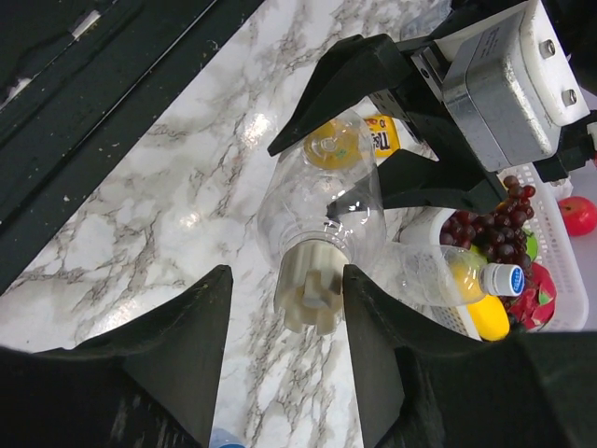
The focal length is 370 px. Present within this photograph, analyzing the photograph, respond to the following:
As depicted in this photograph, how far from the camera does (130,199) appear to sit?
37.4 centimetres

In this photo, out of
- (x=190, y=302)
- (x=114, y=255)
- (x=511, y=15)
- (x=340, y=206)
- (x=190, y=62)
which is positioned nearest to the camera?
(x=190, y=302)

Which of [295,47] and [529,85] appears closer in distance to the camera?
[529,85]

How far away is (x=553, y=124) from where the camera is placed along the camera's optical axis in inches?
4.77

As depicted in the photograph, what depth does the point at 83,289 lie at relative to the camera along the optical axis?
353mm

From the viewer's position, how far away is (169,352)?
0.259ft

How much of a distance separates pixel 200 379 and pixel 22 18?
391 mm

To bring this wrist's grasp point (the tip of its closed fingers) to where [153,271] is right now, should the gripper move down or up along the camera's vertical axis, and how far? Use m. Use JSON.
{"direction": "down", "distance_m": 0.028}

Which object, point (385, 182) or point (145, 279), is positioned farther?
point (145, 279)

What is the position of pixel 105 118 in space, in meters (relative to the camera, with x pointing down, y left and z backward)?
(-0.108, 0.196, -0.365)

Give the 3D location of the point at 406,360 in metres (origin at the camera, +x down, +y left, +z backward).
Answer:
(0.022, -0.017, -0.060)

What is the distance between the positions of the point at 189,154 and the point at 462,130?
328 mm

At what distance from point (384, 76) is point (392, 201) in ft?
0.315

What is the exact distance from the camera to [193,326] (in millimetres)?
95

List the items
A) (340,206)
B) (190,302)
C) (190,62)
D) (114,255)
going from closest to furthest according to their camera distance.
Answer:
(190,302) → (340,206) → (114,255) → (190,62)

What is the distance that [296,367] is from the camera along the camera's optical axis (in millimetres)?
466

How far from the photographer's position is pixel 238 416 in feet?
1.407

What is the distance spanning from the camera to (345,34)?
50.3cm

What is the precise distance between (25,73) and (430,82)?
354 mm

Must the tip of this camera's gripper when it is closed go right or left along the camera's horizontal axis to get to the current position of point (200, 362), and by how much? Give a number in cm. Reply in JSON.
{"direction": "left", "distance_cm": 2.2}

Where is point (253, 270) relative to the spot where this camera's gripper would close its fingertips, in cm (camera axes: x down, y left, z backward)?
(3.3, 5.1, -29.0)

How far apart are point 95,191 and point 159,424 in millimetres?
341

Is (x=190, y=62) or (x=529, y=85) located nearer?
(x=529, y=85)

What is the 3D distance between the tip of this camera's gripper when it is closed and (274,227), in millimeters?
44

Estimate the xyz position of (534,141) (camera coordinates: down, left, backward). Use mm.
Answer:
(-28, -79, -122)

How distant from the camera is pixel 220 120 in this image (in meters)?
0.419

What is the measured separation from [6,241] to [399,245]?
1.353ft
